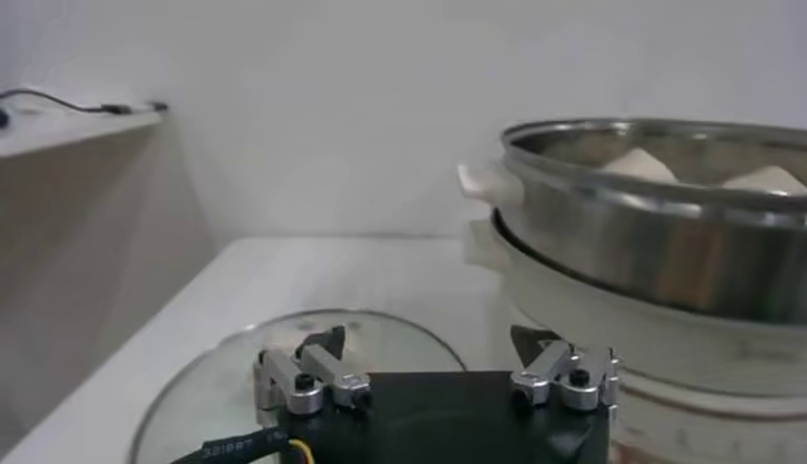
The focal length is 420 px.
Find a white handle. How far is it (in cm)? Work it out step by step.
Pixel: (492, 184)
Edges: (460, 184), (522, 184)
Size in the image = 522 - 460 = 62 px
True size ≈ 4.6 cm
Distance from the camera = focal length · true size / size in the image = 420 · 4.6 / 62 = 31.2 cm
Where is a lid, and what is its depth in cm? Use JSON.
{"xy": [203, 407], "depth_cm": 36.3}
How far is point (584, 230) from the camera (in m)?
0.261
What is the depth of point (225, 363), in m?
0.417
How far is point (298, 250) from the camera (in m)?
0.666
